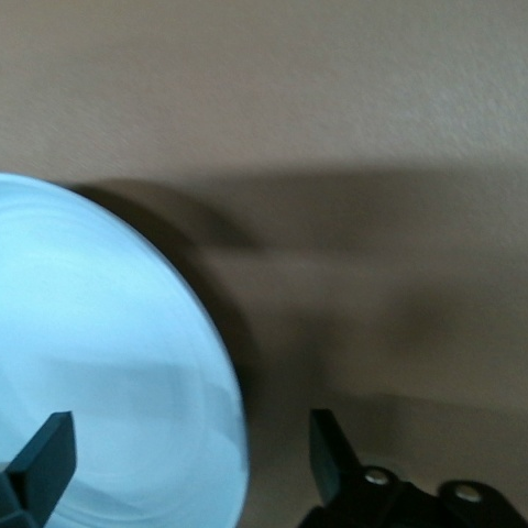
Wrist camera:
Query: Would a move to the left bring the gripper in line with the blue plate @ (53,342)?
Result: Yes
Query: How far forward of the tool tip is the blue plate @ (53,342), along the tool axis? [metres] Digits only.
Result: 0.043
